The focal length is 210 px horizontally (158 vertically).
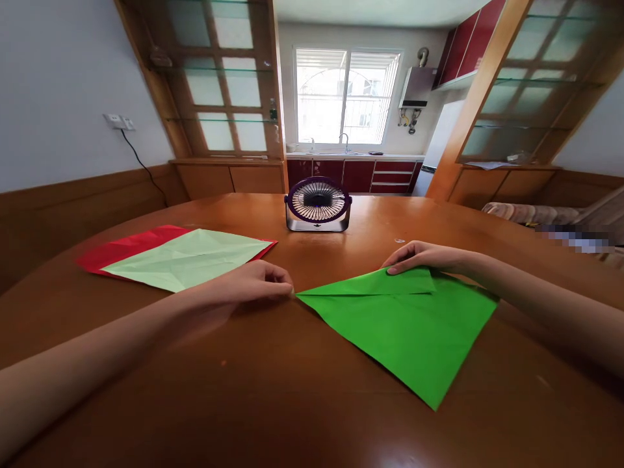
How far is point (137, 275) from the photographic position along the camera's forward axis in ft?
1.19

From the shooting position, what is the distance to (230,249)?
1.479 feet

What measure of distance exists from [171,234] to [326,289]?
424 mm

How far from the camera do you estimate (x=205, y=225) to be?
58.6 cm

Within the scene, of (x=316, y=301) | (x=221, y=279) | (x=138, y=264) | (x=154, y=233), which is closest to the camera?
(x=221, y=279)

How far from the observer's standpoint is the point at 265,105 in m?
1.58

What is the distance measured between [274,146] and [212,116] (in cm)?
55.4

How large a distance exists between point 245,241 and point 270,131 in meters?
1.70

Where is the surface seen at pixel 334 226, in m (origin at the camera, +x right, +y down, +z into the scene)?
(0.061, -0.026, 0.550)

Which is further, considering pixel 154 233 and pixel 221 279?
pixel 154 233

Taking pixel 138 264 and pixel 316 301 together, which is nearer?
pixel 316 301

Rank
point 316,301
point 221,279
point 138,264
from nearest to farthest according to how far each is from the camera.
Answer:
point 221,279
point 316,301
point 138,264

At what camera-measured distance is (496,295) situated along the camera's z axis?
0.28m

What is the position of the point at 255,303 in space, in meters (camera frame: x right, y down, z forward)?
(-0.087, 0.145, 0.325)

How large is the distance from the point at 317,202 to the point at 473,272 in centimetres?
36.1

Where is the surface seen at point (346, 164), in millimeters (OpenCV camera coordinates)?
(481, -1278, 2878)

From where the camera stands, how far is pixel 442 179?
71.82 inches

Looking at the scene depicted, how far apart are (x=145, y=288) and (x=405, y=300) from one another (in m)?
0.40

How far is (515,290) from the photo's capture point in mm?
259

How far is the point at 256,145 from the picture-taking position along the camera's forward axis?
1956 mm

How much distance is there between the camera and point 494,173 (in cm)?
168.1

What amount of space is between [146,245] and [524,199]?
2483 millimetres

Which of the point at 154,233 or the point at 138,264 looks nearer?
the point at 138,264
